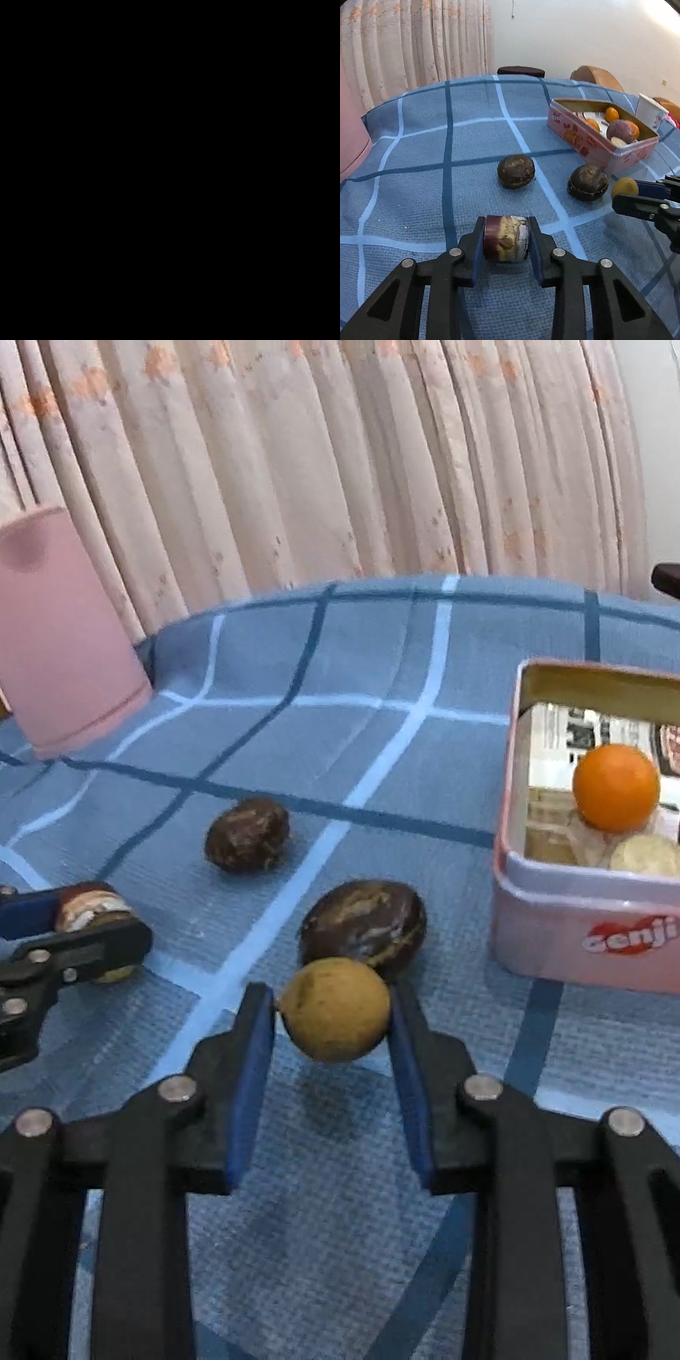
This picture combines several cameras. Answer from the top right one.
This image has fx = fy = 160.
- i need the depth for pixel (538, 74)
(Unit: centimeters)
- 174.0 cm
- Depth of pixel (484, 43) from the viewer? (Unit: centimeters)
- 167.1 cm
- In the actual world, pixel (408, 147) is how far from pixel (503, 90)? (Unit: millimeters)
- 213 mm
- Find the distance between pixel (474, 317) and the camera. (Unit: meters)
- 0.075 m
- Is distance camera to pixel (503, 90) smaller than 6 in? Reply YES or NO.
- NO
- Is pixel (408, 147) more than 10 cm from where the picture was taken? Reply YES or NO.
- YES
